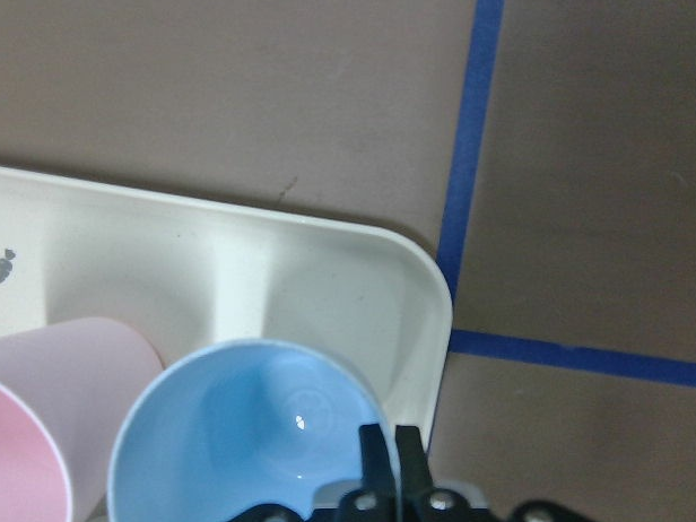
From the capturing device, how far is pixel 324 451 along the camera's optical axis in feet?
0.455

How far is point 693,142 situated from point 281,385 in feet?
0.594

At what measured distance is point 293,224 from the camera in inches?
8.34

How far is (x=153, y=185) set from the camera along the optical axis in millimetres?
220

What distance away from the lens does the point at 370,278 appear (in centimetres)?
21.2

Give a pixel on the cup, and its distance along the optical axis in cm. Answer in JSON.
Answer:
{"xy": [243, 443], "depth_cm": 20.3}

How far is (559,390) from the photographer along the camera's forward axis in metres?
0.214

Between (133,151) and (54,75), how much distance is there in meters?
0.045

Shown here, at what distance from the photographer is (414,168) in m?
0.205

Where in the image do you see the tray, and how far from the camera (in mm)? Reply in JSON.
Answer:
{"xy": [330, 284], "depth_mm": 215}

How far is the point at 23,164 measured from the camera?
0.225 m

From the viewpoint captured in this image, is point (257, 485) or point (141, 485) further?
point (257, 485)

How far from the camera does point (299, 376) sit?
0.683 feet

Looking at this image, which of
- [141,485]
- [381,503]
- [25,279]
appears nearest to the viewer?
[381,503]

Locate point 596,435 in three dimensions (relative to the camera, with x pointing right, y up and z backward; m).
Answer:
(0.103, -0.073, -0.215)

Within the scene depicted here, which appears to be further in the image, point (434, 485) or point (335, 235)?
point (335, 235)

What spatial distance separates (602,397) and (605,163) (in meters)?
0.094

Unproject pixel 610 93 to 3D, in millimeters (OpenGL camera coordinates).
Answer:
(97, 62, -191)
